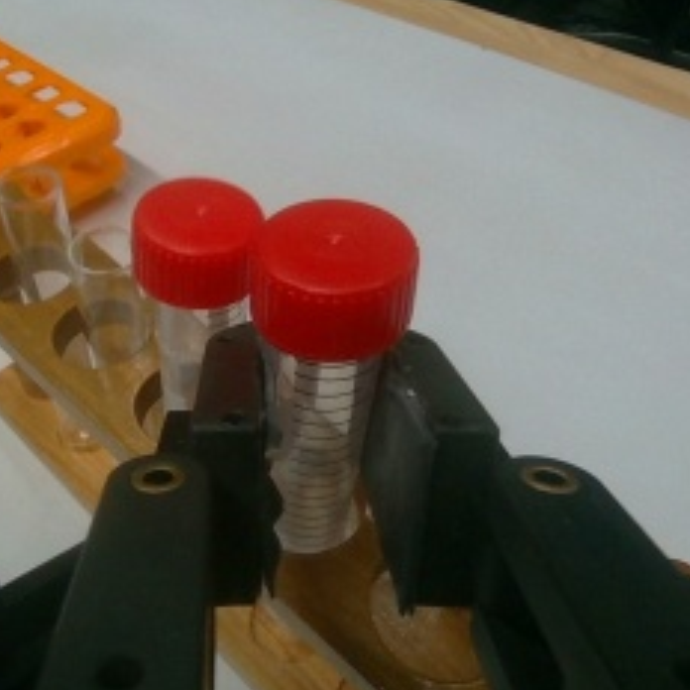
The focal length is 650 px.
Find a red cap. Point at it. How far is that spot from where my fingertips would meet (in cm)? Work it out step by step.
Where the fingertips would meet: pixel (302, 393), depth ~ 11.2 cm
Red cap: pixel (334, 266), depth ~ 6.5 cm
Forward = object depth - fingertip depth = 6.5 - 11.2 = -4.7 cm
Right of the fingertips ~ -0.1 cm
Down from the fingertips ~ -1.6 cm
Straight-line distance = sqrt(forward**2 + right**2 + down**2) = sqrt((-4.7)**2 + (-0.1)**2 + (-1.6)**2) = 5.0 cm
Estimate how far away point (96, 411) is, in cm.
13.3
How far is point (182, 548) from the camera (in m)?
0.059
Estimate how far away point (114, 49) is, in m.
0.433
